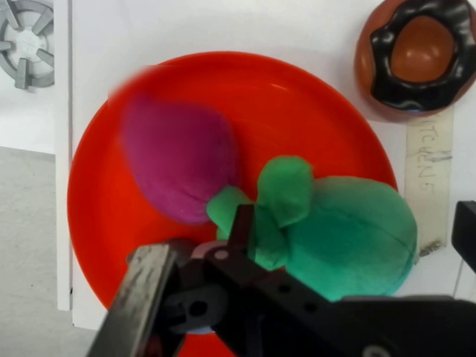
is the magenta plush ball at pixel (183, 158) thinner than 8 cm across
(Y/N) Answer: Y
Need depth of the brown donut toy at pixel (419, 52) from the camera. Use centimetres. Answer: 17 cm
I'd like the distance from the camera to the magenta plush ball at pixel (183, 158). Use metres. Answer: 0.17 m
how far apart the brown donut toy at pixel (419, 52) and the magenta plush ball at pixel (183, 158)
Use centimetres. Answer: 12 cm
